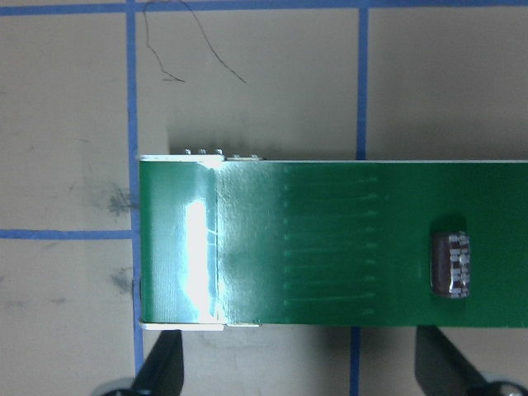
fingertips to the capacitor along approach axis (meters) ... 0.170
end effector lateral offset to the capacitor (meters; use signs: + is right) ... +0.147
